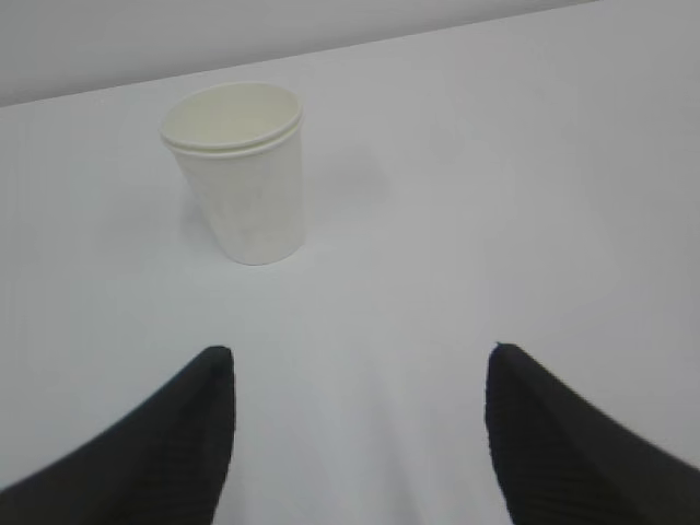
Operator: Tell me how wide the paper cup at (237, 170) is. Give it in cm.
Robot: 6 cm
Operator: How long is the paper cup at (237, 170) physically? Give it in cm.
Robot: 10 cm
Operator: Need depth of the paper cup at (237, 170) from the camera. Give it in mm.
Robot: 268 mm
